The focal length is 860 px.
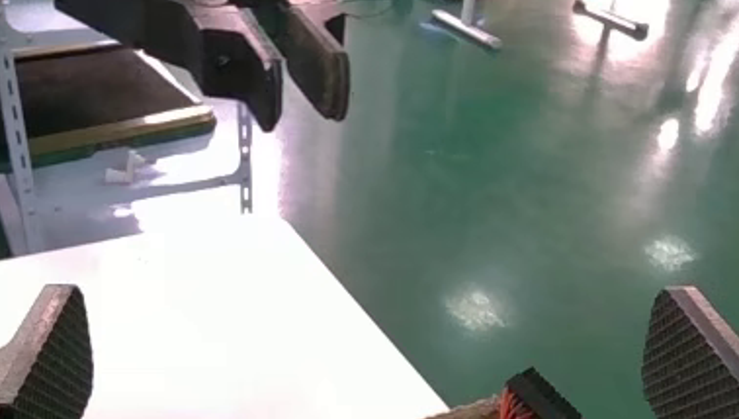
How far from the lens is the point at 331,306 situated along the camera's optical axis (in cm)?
92.2

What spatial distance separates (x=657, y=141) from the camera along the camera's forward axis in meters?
2.81

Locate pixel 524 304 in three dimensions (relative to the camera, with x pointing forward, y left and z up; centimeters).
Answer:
(204.4, -36.4, -22.7)

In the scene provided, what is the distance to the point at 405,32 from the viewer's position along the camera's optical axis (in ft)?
11.82

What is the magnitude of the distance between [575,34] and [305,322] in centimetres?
302.6

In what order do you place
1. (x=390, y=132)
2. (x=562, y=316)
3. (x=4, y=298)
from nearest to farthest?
(x=4, y=298), (x=562, y=316), (x=390, y=132)

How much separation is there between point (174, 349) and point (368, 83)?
2.37 m

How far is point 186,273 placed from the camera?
3.159ft

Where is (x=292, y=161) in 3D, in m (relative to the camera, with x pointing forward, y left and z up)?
(2.608, 0.240, 0.144)

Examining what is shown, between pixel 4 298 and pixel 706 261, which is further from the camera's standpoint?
pixel 706 261

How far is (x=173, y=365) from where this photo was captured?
0.83m

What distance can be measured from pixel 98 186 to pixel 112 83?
0.36 meters

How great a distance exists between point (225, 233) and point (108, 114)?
1.05 metres

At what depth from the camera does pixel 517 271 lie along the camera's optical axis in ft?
7.09

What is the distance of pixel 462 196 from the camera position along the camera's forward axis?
2.47 metres

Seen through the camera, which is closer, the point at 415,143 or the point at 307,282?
the point at 307,282

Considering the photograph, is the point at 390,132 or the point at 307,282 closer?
the point at 307,282

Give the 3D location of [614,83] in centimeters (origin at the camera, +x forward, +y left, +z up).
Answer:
(322.6, -89.2, 45.8)

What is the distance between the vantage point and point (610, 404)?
69.55 inches

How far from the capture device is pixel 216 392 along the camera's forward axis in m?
0.80

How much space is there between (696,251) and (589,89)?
1.04 metres

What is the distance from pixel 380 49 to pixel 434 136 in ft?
2.56

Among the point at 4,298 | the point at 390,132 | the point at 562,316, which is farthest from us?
the point at 390,132
